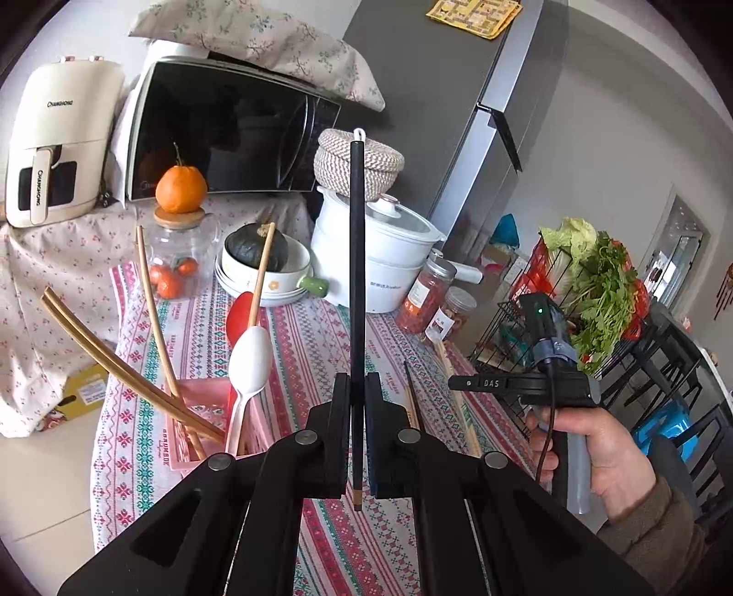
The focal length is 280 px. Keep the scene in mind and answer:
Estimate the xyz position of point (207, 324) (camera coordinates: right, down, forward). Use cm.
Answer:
(-22.1, 2.1, 37.0)

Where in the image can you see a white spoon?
(250,362)

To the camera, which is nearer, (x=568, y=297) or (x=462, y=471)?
(x=462, y=471)

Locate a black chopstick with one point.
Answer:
[356, 275]

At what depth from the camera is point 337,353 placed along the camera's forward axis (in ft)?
1.424

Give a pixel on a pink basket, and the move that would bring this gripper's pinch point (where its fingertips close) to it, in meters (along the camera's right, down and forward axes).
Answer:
[206, 413], offset (-0.143, 0.063, 0.095)

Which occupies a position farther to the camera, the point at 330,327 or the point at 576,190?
the point at 576,190

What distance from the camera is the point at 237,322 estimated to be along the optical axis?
20.9 cm

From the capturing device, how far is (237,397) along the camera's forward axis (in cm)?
20.1

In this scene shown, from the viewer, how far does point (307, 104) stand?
49.1 centimetres

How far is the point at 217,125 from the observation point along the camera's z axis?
38.8 cm

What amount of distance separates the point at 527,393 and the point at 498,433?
238mm

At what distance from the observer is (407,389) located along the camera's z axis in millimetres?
419

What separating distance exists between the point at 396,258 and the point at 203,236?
323mm

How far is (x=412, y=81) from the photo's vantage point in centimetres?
61.2

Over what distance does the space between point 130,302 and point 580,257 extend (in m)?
0.799

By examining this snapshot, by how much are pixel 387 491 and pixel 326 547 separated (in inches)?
8.79

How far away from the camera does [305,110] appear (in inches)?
19.82

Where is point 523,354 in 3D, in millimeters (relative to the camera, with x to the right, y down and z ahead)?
(381, 102, 563)

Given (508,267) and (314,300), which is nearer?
(314,300)
